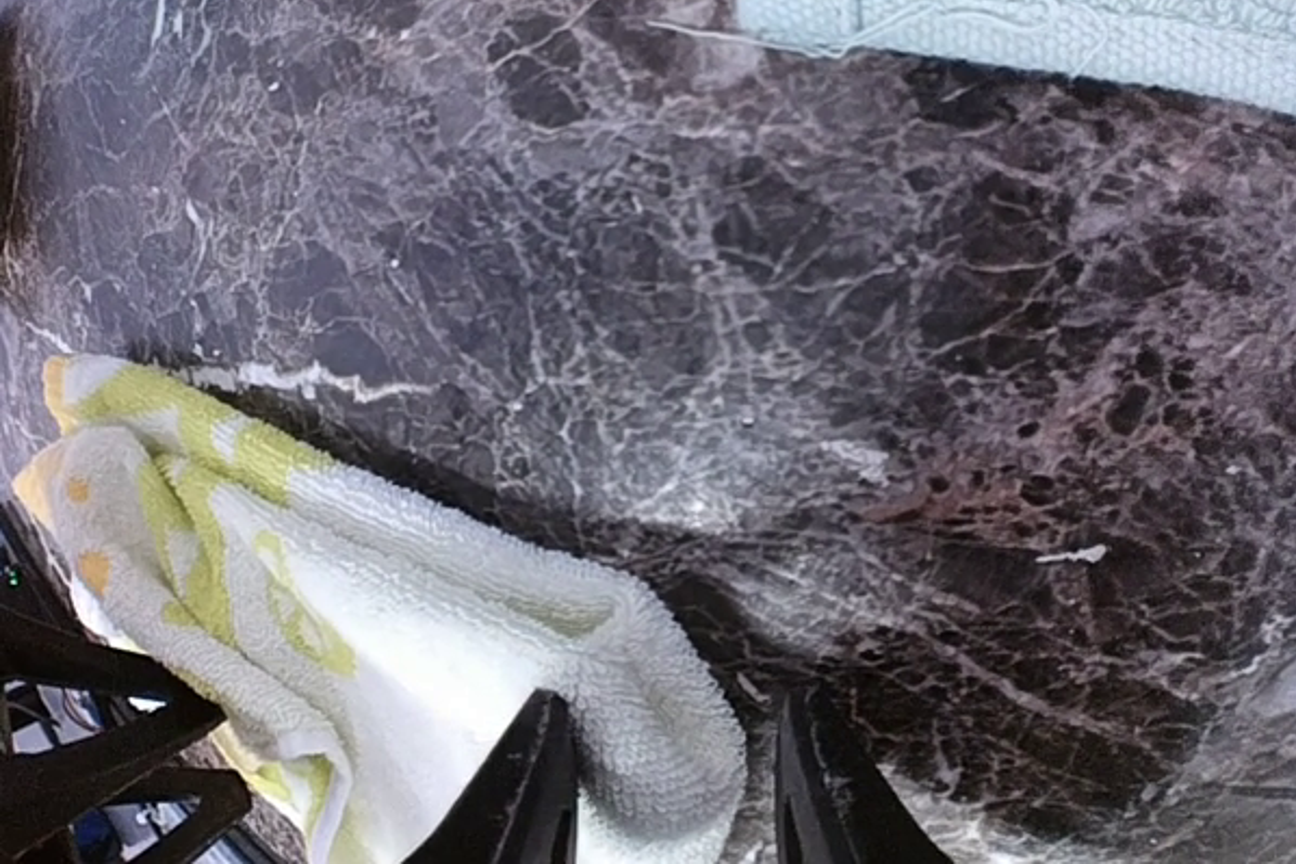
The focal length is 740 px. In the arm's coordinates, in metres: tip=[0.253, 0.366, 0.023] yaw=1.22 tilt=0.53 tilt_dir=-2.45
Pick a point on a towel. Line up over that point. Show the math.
Towel: at (369, 631)
Going straight down, the gripper lands at: (675, 722)
Offset right in the image ≈ -0.054 m
Offset up in the image ≈ 0.002 m
Image right, in the arm's axes = (cos(yaw), sin(yaw)) = (cos(1.22), sin(1.22)) = (0.344, 0.939)
Image up, in the arm's axes = (-sin(yaw), cos(yaw)) = (-0.939, 0.344)
Move = offset right × image right + offset up × image up = -0.054 × (0.344, 0.939) + 0.002 × (-0.939, 0.344) = (-0.020, -0.050) m
Target = tip + move = (0.253, 0.366) + (-0.020, -0.050) = (0.233, 0.316) m
Distance to move = √((-0.020)² + (-0.050)²) = 0.054 m
Lined up to begin with (within 0.02 m)? 0.054 ≥ 0.02, so no
